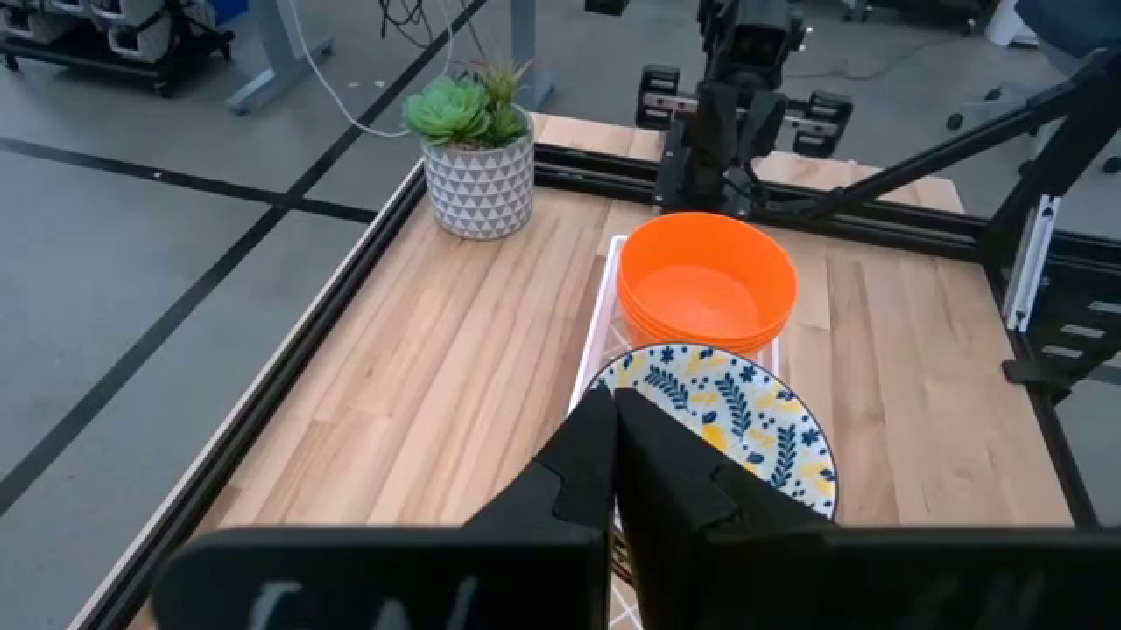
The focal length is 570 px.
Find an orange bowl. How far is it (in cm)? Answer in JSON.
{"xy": [706, 287], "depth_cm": 42.0}
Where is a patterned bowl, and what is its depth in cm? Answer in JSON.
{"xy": [706, 385], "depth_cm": 29.9}
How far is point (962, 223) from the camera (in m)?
0.730
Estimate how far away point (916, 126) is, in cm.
271.4
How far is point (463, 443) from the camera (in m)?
0.526
